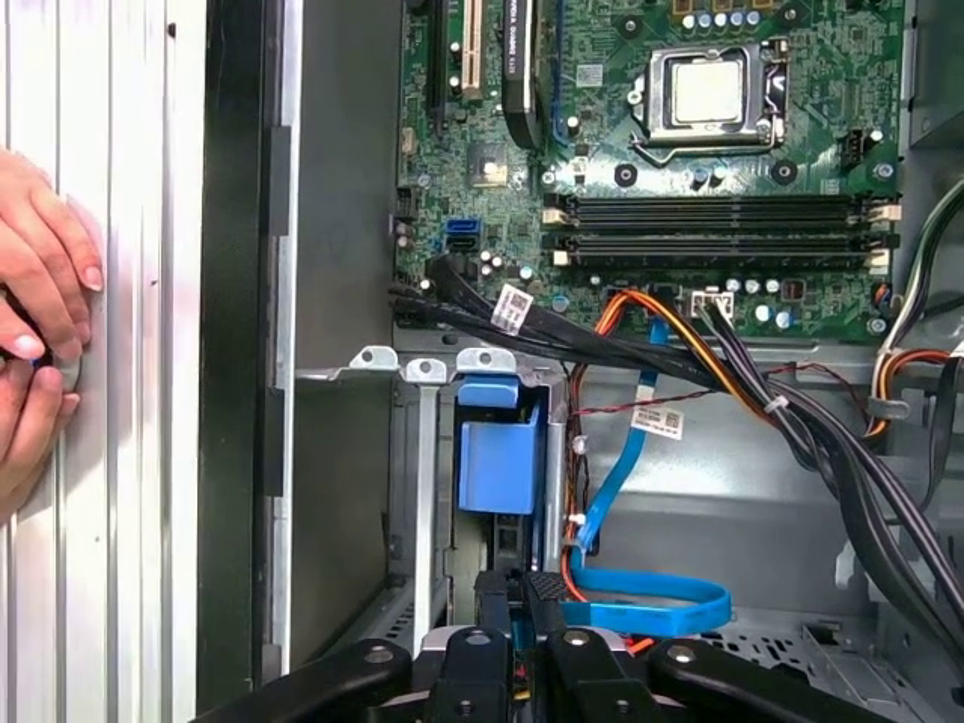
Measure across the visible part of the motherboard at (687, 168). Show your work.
Real span ≈ 24.6 cm
Opposite edges: (397, 163), (897, 172)
Span in pixels = √((897 - 397)² + (172 - 163)²) = 500 px
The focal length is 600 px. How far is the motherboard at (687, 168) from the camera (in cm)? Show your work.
Distance = focal length · real span / span in pixels = 600 · 24.6 / 500 = 29.5 cm
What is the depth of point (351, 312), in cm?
26.1
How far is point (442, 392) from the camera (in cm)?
18.6
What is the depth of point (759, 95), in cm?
28.6
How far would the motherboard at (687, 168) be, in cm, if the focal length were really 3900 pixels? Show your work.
Distance = focal length · real span / span in pixels = 3900 · 24.6 / 500 = 191.9 cm
